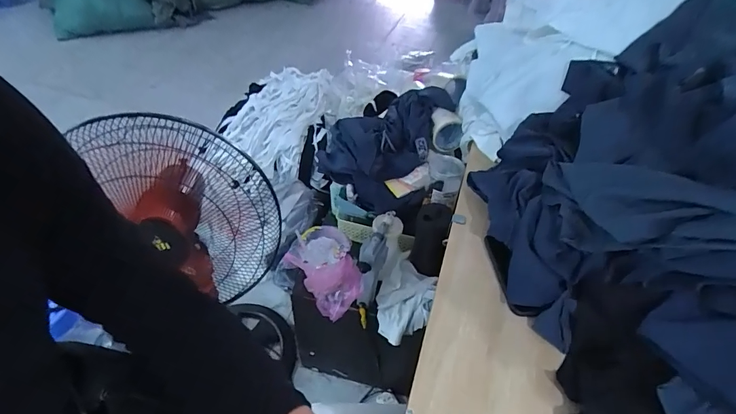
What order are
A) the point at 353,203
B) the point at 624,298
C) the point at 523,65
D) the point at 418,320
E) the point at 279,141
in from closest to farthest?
1. the point at 624,298
2. the point at 523,65
3. the point at 418,320
4. the point at 353,203
5. the point at 279,141

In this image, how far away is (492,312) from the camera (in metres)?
0.58

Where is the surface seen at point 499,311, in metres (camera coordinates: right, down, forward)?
(0.197, 0.156, 0.591)

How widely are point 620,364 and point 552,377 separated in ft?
0.27

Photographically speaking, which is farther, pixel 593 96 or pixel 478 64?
pixel 478 64

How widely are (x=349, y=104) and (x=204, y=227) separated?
2.313 ft

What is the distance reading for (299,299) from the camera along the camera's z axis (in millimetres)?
1082

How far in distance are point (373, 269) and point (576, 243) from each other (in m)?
0.46

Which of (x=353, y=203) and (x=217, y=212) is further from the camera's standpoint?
(x=353, y=203)

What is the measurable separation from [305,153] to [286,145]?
7.6 cm

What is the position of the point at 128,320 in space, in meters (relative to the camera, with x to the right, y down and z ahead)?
(-0.210, 0.100, 0.346)

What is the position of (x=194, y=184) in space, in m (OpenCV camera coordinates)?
(-0.356, -0.047, 0.808)

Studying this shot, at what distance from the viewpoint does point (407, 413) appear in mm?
478

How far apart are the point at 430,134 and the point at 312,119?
55.9 cm

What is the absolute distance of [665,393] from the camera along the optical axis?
0.44m

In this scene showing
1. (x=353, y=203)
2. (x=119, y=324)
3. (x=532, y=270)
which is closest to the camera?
(x=119, y=324)

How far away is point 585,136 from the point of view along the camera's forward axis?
635 mm

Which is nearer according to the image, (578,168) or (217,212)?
(578,168)

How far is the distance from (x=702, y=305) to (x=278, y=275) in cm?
122.3

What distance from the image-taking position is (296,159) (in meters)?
1.38

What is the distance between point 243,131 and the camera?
5.029 ft

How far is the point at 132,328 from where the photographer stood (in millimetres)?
349

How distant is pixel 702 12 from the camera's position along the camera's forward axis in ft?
2.18
